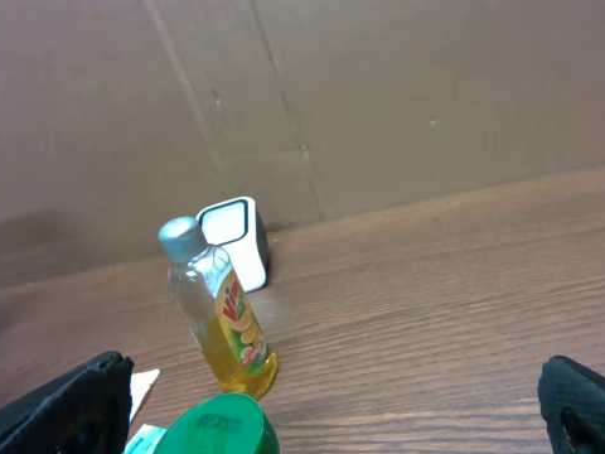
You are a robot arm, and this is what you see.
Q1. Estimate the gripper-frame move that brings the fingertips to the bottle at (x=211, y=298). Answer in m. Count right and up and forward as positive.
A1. [-0.105, -0.111, 0.191]

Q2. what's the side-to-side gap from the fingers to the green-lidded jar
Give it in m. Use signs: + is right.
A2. -0.068

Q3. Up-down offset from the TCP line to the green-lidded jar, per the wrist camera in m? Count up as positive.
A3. -0.126

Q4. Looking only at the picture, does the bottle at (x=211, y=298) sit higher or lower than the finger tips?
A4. higher

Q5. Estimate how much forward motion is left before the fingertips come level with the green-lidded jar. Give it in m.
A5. 0.087

